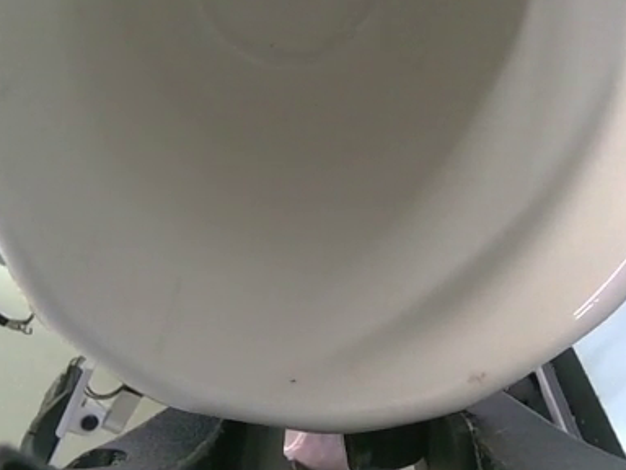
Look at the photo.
Prompt: Work out how far the spot at pixel x=444, y=221 is from the spot at pixel x=157, y=323.
[A] 162 millimeters [B] 48 millimeters [C] 88 millimeters
Response: [B]

Prompt: Work out how far the spot at pixel x=258, y=291 is from the spot at pixel x=145, y=216. [mm]
Response: 21 millimeters

Prompt: Work out how far the spot at pixel x=563, y=70 is from the spot at pixel x=563, y=8. [mm]
Response: 10 millimeters

Prompt: What is the distance between the camera and the spot at pixel x=222, y=405?
[A] 448 millimeters [B] 152 millimeters [C] 261 millimeters [D] 88 millimeters
Response: [D]

Prompt: What's the depth of the spot at pixel x=157, y=323 in this frame?
[A] 205 millimeters [B] 94 millimeters [C] 979 millimeters [D] 448 millimeters
Response: [B]

